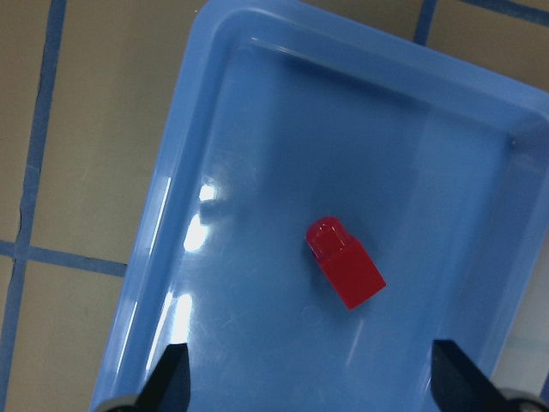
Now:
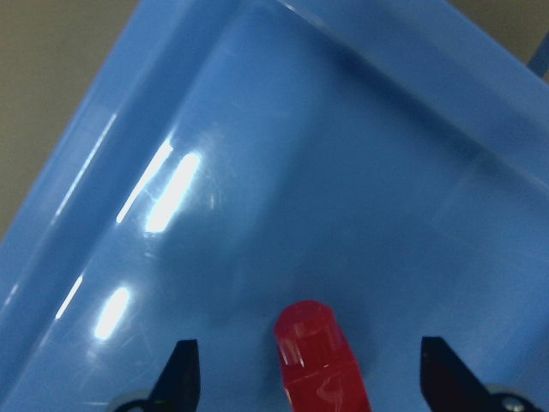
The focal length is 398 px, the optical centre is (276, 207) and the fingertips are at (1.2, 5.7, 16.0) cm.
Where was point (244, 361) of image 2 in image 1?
[293, 270]
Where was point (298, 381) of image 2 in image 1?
[327, 262]
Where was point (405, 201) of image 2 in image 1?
[365, 143]
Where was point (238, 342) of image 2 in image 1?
[285, 259]
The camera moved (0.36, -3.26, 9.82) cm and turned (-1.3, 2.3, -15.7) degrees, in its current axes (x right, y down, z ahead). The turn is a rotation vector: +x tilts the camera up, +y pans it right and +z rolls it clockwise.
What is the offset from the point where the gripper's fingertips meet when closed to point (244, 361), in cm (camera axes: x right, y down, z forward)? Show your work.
In image 1: (293, 270)
Lens distortion: small
Without the rotation = (293, 270) rotated by (1.3, -2.3, 15.7) degrees = (261, 261)
Shift in y = 261 - 361 = -100 px
Pixels from centre = 261 - 207 = 54 px
Depth = (focal length × move down - pixels from centre × move ahead) / shift = (398 × (-3.26) - 54 × 9.82) / (-100) = (-1297.48 - 530.28) / (-100) = -1827.76 / (-100) = 18.3 cm
Right of the camera = (x - centre x) × depth / focal length = (244 - 276) × 18.3 / 398 = -1.5 cm
Down from the camera = (y - centre y) × depth / focal length = (361 - 207) × 18.3 / 398 = 7.1 cm
From the fingertips = (right, down, depth) - fingertips = (-1.5, 7.1, 18.3) - (1.2, 5.7, 16.0) = (-2.7, 1.4, 2.3) cm
If I closed now, would that point be between the fingertips? no
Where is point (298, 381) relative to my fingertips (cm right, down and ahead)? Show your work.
In image 1: (327, 262)
Lens distortion: small
Without the rotation = (327, 262) rotated by (1.3, -2.3, 15.7) degrees = (295, 262)
Shift in y = 262 - 381 = -119 px
Pixels from centre = 262 - 207 = 55 px
Depth = (focal length × move down - pixels from centre × move ahead) / shift = (398 × (-3.26) - 55 × 9.82) / (-119) = (-1297.48 - 540.1) / (-119) = -1837.58 / (-119) = 15.4 cm
Right of the camera = (x - centre x) × depth / focal length = (298 - 276) × 15.4 / 398 = 0.9 cm
Down from the camera = (y - centre y) × depth / focal length = (381 - 207) × 15.4 / 398 = 6.7 cm
From the fingertips = (right, down, depth) - fingertips = (0.9, 6.7, 15.4) - (1.2, 5.7, 16.0) = (-0.3, 1.0, -0.6) cm
If I closed now, would that point be between the fingertips? yes
